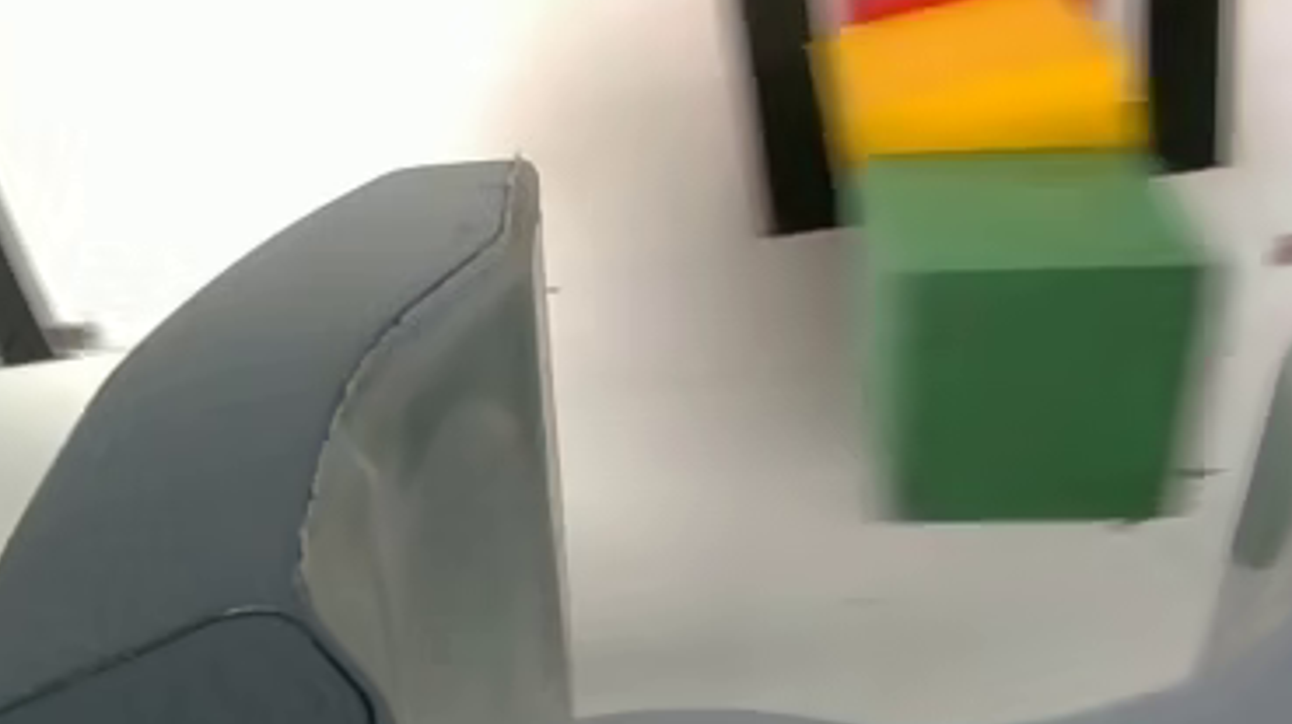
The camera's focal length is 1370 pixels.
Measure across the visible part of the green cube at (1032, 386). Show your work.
Physical size: about 5.1 cm
Endpoints: (1032, 155), (1032, 519)
Apparent size = 519 - 155 = 364 px
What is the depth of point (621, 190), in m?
0.299
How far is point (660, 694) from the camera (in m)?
0.369
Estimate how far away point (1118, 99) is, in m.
0.196
